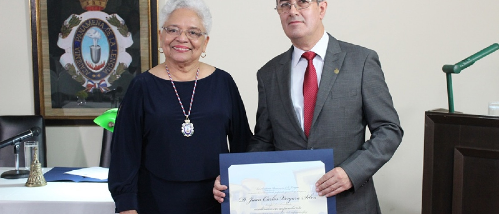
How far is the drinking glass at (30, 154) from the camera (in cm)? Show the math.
Edge pixels: (28, 140), (28, 169)
Physical size ≈ 17.0 cm
Size in the image = 169 - 140 = 29 px
Focal length ≈ 460 px
Depth = focal length × physical size / size in the image = 460 × 17.0 / 29 = 269.7 cm
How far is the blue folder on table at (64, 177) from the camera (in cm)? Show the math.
Edge pixels: (44, 178), (106, 178)
Physical size ≈ 36.5 cm
Size in the image = 106 - 44 = 62 px
Depth = focal length × physical size / size in the image = 460 × 36.5 / 62 = 270.8 cm
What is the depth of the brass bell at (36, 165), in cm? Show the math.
Edge pixels: (36, 147), (28, 187)
Physical size ≈ 22.6 cm
Size in the image = √((36 - 28)² + (187 - 147)²) = 41 px
Depth = focal length × physical size / size in the image = 460 × 22.6 / 41 = 253.6 cm
